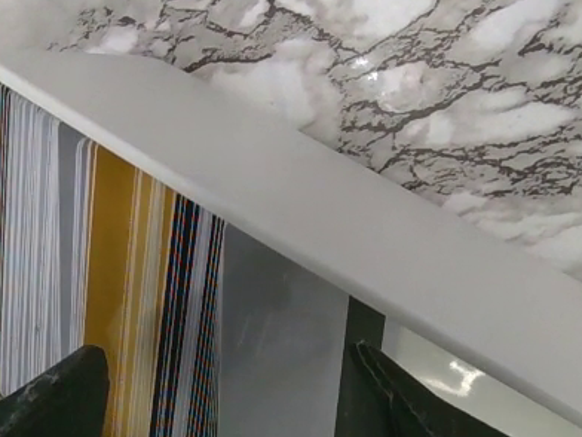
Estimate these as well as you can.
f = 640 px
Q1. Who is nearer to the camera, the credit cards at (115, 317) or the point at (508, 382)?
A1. the point at (508, 382)

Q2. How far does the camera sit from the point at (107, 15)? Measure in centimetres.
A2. roughly 19.4 cm

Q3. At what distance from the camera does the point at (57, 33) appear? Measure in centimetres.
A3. roughly 20.1 cm

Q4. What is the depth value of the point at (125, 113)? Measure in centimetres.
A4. roughly 12.5 cm

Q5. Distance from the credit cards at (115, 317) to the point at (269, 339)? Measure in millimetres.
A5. roughly 39 mm

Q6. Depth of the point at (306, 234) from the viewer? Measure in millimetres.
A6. roughly 109 mm

